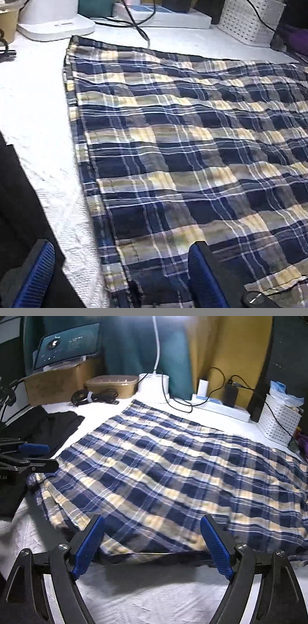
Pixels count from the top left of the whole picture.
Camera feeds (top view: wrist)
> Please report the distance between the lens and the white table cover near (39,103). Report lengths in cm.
Approximately 20 cm.
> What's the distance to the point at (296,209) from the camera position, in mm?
Close to 168 mm.
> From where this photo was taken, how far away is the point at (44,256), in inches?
The point at (44,256) sits about 4 in away.
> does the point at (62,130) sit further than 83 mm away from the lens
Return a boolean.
True
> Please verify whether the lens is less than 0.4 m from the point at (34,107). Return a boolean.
True
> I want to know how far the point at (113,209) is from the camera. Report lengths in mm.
Looks like 140 mm.
